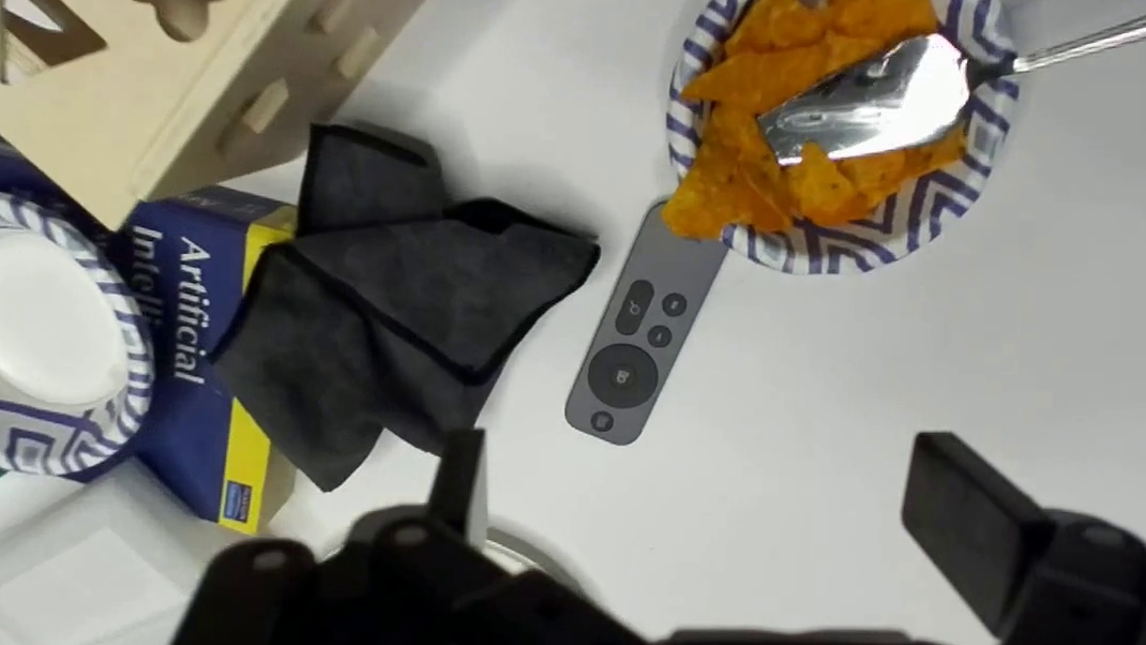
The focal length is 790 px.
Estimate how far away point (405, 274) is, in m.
0.387
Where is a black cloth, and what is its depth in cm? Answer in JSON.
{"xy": [397, 299], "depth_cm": 39.0}
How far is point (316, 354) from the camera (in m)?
0.400
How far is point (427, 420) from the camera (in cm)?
42.6
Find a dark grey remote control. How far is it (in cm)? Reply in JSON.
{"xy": [669, 272], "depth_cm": 41.9}
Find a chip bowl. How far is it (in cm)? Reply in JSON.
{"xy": [855, 249], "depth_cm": 37.2}
